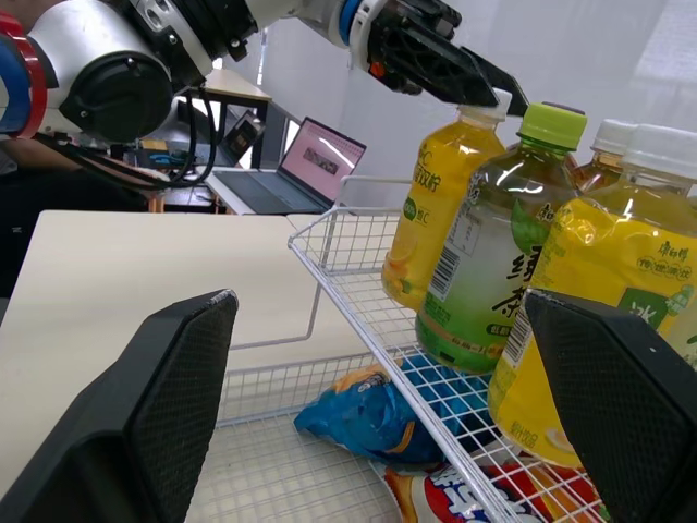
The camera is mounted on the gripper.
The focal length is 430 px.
farther from camera (the spot at pixel (158, 315) vs the spot at pixel (485, 272)) ... spot at pixel (485, 272)
the spot at pixel (195, 76) z distance from camera (inches) ... 11.7
the spot at pixel (651, 494) or the spot at pixel (255, 474) nearer camera ... spot at pixel (651, 494)
d(the spot at pixel (195, 76), the spot at pixel (255, 474)) (inches) ... 12.6
